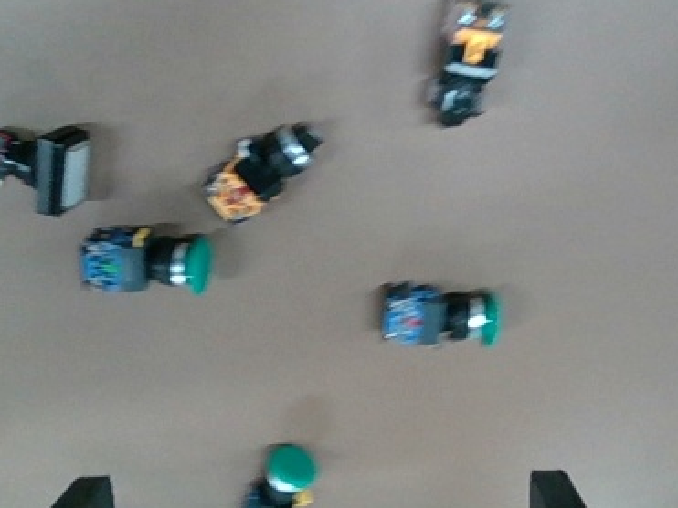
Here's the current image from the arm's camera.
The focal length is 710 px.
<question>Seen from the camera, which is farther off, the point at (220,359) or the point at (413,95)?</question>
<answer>point at (220,359)</answer>
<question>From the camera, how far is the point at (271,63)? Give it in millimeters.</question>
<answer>430</answer>
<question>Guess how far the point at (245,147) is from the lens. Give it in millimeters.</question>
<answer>432</answer>
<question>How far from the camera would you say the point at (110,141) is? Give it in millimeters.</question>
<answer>452</answer>
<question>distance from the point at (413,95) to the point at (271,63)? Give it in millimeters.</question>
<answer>90</answer>
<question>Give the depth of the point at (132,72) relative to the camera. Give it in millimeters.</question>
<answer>433</answer>
